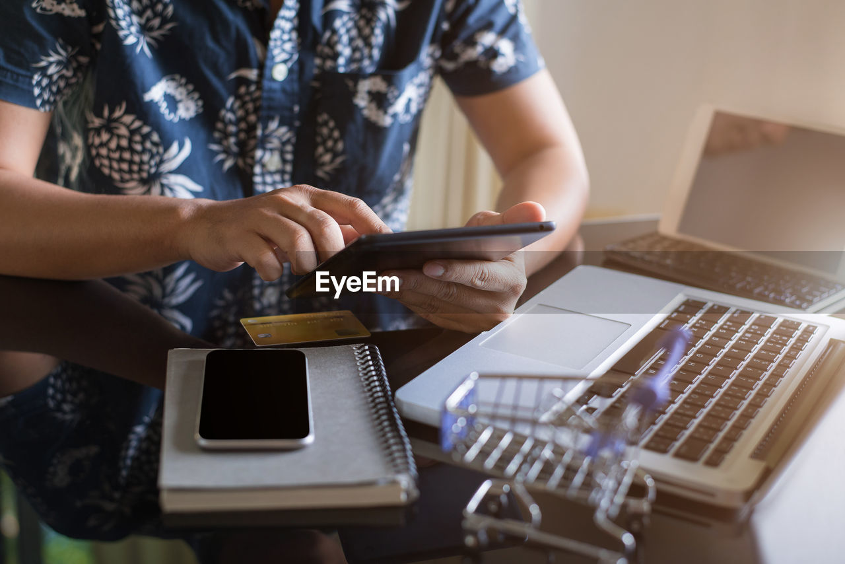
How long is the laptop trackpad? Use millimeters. Approximately 106 millimetres.
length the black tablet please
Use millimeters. Approximately 175 millimetres.
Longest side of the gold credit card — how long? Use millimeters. Approximately 86 millimetres.
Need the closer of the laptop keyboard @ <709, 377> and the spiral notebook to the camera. The spiral notebook.
